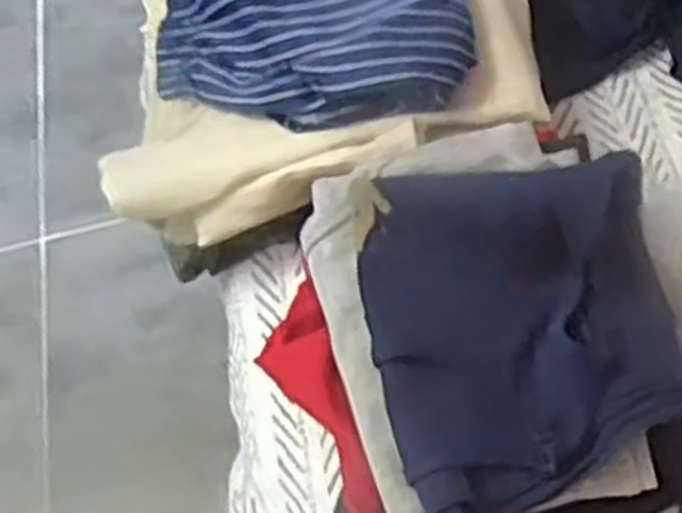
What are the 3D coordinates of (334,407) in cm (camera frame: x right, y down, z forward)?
(-0.3, 7.7, 51.4)

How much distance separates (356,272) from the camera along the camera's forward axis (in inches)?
20.47

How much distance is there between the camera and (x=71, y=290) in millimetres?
1115

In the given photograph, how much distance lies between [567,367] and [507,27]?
9.39 inches

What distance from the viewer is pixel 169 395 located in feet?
3.13

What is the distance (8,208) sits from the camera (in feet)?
4.17

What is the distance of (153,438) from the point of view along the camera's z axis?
94.3 cm

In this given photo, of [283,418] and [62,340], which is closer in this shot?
[283,418]

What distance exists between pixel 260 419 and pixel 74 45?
2.745 feet

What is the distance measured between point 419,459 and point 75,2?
105.5 cm

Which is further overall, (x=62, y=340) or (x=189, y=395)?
(x=62, y=340)

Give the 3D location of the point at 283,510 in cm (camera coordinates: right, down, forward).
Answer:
(-3.1, 14.2, 56.6)

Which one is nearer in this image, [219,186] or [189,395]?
[219,186]

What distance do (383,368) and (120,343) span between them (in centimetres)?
61.1

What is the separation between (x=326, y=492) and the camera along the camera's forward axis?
54.9cm

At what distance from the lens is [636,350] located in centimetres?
46.2

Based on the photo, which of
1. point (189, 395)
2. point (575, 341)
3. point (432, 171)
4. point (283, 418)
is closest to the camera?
point (575, 341)

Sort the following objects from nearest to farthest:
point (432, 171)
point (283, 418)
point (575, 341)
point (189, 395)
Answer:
point (575, 341)
point (432, 171)
point (283, 418)
point (189, 395)

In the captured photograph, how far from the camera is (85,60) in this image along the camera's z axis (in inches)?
50.30

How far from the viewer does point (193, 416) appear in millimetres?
959

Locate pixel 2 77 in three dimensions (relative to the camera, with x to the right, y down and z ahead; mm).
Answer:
(-434, -233, 1358)

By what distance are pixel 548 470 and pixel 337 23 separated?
0.963ft

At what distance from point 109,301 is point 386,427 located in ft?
2.19
